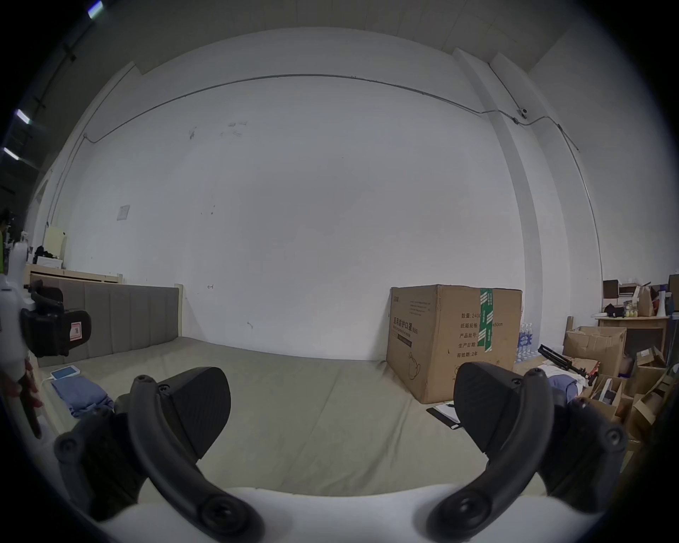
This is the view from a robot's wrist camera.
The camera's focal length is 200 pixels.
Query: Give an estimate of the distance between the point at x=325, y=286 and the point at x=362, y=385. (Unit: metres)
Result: ~0.66 m
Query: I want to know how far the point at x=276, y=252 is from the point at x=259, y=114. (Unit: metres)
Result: ~1.39 m
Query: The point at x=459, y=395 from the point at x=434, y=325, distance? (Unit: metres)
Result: ~0.71 m
